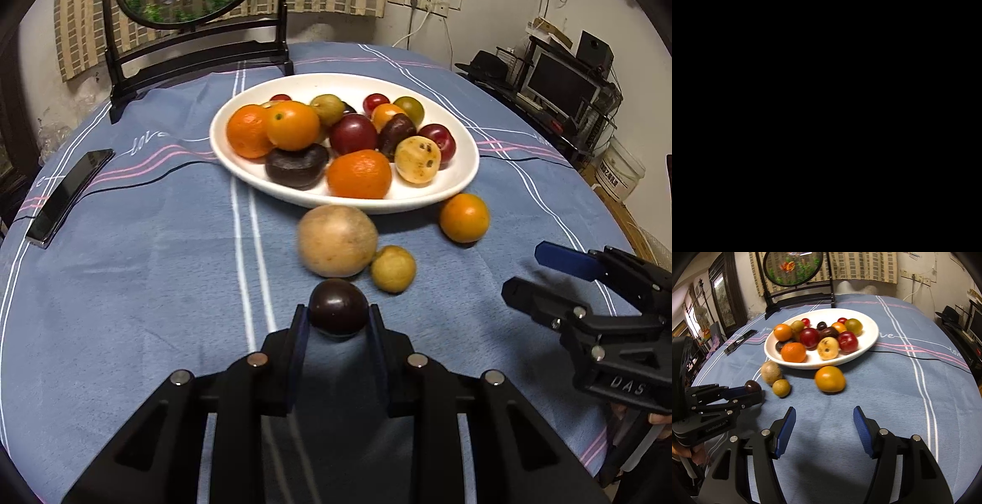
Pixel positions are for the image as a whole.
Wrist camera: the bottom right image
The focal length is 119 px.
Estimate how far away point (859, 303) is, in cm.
41.9
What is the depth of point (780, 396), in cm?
17.7
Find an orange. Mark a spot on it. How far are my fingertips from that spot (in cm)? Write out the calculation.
Where the fingertips would meet: pixel (826, 411), depth ~ 12.9 cm
Orange: pixel (830, 379), depth ~ 15.2 cm
Forward = object depth - fingertip depth = 15.2 - 12.9 = 2.3 cm
Right of the fingertips ~ 0.5 cm
Down from the fingertips ~ -3.5 cm
Straight-line distance = sqrt(forward**2 + right**2 + down**2) = sqrt(2.3**2 + 0.5**2 + (-3.5)**2) = 4.2 cm
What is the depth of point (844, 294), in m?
0.571
